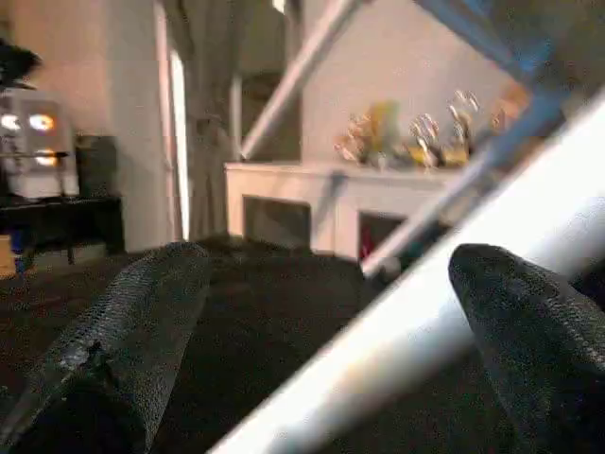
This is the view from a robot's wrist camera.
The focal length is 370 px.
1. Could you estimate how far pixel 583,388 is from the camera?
58 millimetres
